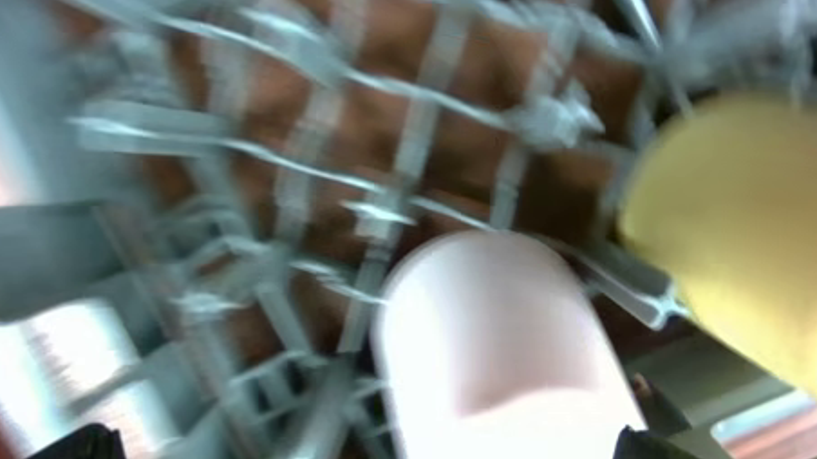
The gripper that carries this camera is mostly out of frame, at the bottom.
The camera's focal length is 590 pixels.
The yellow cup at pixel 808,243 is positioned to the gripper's right.
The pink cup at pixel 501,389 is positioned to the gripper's right.
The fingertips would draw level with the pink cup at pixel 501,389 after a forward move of 1.4 in.
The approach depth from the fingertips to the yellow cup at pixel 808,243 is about 1.8 in.
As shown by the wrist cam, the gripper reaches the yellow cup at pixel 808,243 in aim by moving up.
